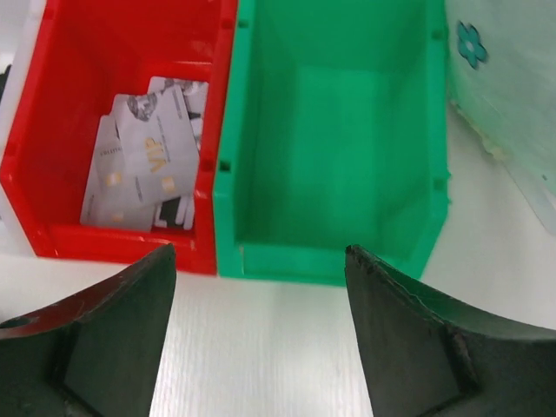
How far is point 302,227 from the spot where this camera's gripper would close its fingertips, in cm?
11.9

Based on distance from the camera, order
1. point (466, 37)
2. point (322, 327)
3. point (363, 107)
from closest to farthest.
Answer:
point (466, 37) < point (322, 327) < point (363, 107)

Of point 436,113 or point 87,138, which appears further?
point 87,138

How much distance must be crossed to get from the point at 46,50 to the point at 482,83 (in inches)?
9.69

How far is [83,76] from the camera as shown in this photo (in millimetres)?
257

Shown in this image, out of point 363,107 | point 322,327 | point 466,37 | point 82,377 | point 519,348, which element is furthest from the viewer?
point 363,107

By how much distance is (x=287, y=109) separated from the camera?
28.6 centimetres

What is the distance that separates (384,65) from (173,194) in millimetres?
183

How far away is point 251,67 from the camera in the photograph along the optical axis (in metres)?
0.226

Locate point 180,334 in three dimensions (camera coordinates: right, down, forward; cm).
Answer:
(-6.6, 8.5, 25.0)

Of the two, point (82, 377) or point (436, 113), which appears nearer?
point (82, 377)

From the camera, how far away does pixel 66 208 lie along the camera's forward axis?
0.248 meters

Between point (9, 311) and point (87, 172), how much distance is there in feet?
0.368

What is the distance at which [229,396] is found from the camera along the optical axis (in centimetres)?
24.2

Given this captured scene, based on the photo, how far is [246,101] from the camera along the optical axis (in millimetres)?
216

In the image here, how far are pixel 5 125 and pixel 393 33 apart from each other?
0.806 feet

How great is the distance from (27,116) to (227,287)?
0.161m

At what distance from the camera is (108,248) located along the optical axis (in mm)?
232

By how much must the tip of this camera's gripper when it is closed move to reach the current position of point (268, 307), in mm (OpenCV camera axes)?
(1, 50, 105)

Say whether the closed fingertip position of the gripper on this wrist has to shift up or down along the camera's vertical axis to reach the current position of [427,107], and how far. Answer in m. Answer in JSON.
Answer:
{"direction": "up", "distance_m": 0.071}

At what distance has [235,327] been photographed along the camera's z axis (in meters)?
0.252

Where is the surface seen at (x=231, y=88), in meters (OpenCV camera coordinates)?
(-0.026, -0.068, 0.210)

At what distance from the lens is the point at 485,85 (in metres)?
0.191

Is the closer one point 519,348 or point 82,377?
point 519,348

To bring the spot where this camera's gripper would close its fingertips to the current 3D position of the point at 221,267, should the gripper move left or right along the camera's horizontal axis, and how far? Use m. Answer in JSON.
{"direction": "left", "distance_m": 0.026}

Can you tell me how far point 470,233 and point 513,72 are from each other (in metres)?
0.127

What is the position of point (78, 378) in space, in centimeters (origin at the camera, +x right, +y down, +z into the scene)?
(-3.8, 3.2, 6.9)
